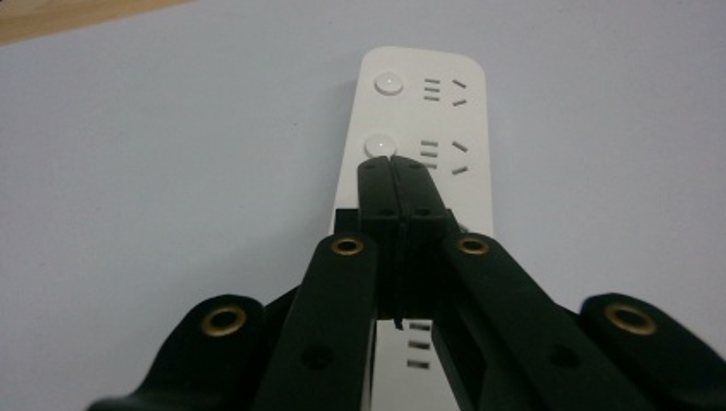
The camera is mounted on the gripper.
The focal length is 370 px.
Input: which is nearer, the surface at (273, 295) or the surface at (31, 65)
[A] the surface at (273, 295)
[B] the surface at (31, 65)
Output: [A]
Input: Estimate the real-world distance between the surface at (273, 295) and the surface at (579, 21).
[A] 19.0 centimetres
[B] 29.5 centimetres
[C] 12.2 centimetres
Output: [B]
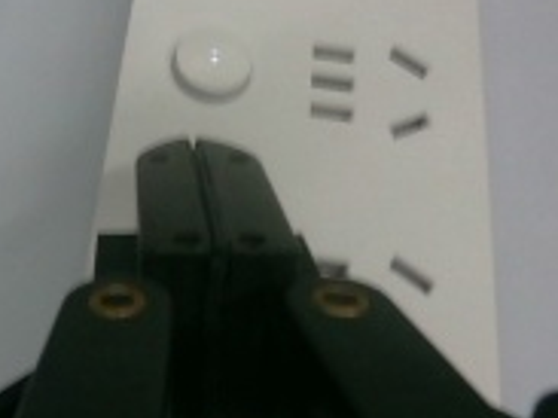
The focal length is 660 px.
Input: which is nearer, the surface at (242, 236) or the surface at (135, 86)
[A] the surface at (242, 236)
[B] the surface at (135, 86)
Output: [A]
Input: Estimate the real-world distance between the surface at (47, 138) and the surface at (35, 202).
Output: 1.6 centimetres
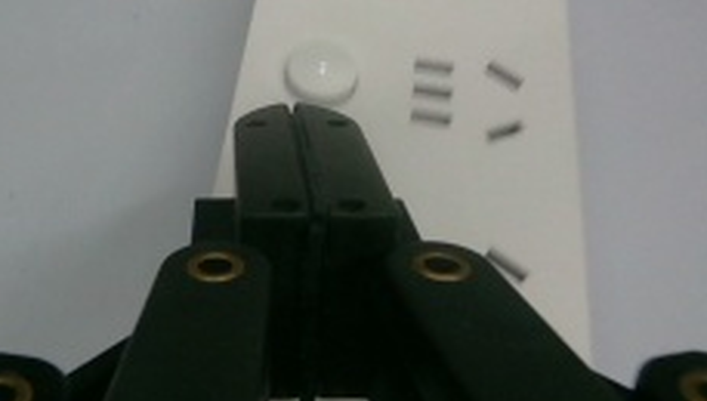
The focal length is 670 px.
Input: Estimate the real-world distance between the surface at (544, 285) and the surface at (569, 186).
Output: 2.2 centimetres
